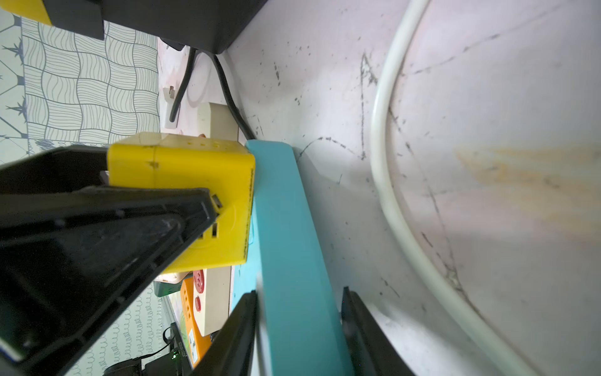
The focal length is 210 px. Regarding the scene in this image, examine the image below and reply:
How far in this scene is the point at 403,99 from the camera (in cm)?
9.4

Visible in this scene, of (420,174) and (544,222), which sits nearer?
(544,222)

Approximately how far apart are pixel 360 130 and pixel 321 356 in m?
0.094

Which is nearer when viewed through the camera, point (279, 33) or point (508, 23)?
point (508, 23)

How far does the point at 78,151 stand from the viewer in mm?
133

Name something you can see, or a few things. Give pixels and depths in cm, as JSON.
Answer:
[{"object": "yellow plug", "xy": [195, 169], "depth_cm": 9.7}]

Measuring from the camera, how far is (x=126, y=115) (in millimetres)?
592

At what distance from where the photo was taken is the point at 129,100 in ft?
1.943

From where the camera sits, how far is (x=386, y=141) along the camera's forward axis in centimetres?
10.1

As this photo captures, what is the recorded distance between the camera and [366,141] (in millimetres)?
109

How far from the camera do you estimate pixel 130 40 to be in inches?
22.90

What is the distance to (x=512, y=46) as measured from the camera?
67 millimetres

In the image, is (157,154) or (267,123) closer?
(157,154)

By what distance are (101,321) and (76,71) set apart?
0.719 meters

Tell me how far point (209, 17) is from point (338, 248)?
0.664ft

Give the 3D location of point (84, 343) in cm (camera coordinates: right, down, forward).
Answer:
(-7.6, 5.3, 7.4)

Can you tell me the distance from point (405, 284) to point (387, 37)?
0.350ft

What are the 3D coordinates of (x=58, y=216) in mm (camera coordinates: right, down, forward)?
(-75, 10, 65)
